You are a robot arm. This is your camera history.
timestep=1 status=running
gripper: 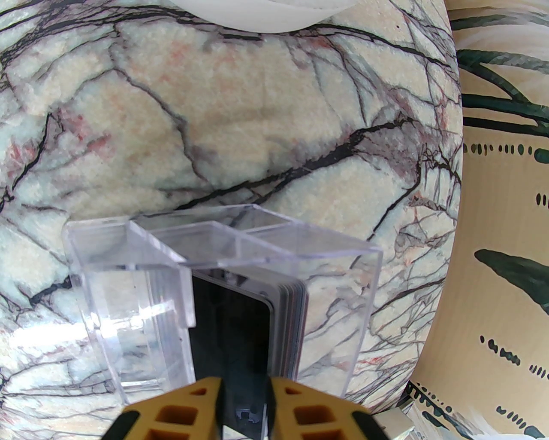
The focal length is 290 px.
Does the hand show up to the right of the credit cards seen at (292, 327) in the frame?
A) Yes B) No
B
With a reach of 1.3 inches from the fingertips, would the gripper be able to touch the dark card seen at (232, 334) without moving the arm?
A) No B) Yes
B
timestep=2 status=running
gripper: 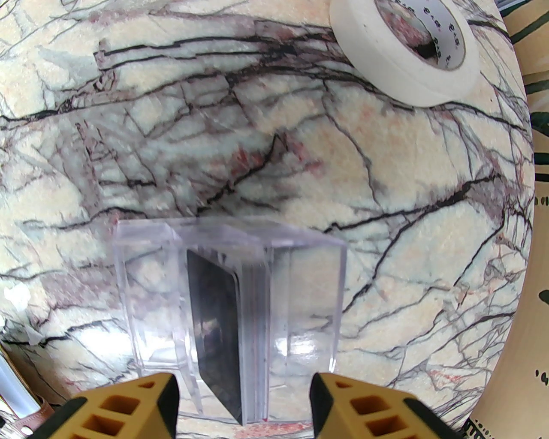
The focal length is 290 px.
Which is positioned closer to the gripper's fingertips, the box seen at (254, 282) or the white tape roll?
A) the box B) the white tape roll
A
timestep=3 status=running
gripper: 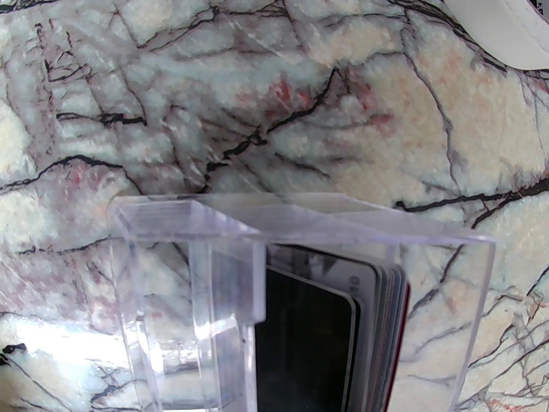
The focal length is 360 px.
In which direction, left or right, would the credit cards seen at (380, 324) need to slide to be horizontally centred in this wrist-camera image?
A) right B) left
B
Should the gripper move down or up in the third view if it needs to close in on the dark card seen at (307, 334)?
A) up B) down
A
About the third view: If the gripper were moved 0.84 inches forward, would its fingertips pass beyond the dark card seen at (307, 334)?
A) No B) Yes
B
